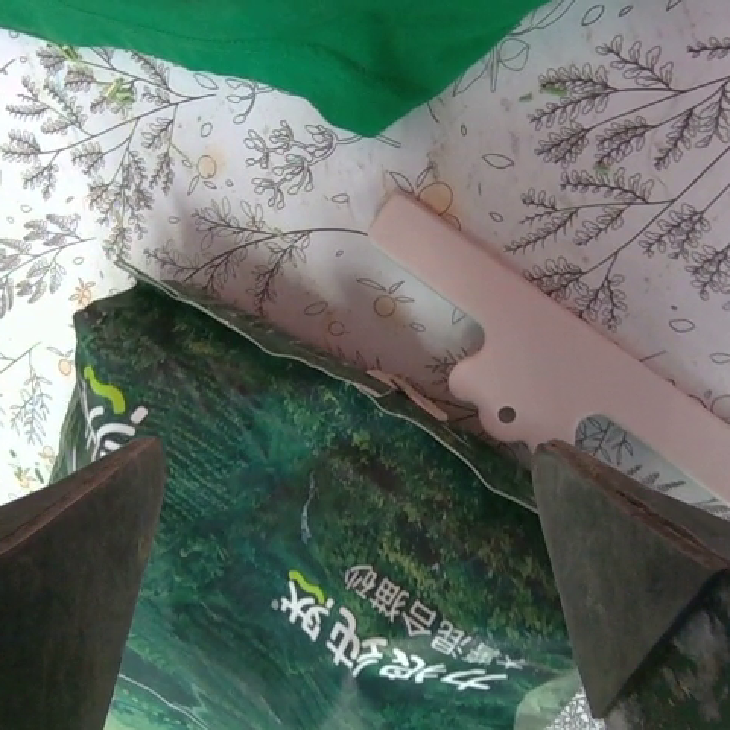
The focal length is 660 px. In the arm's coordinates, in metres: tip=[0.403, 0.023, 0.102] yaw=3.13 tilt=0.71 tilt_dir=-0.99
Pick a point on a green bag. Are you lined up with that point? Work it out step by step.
Green bag: pixel (352, 601)
Going straight down, the gripper lands at: (453, 362)
Gap right in the picture ≈ -0.011 m
Gap up in the picture ≈ -0.060 m
Picture right, in the arm's axes = (cos(yaw), sin(yaw)) = (cos(3.13), sin(3.13)) = (-1.000, 0.012)
Picture up, in the arm's axes = (-sin(yaw), cos(yaw)) = (-0.012, -1.000)
Move = gap right · picture right + gap up · picture up = -0.011 · (-1.000, 0.012) + (-0.060) · (-0.012, -1.000) = (0.012, 0.060) m
Goal = tip + move = (0.403, 0.023) + (0.012, 0.060) = (0.415, 0.083) m
Distance to move = √(0.012² + 0.060²) = 0.061 m
Lined up (within 0.02 m)? 0.061 ≥ 0.02, so no
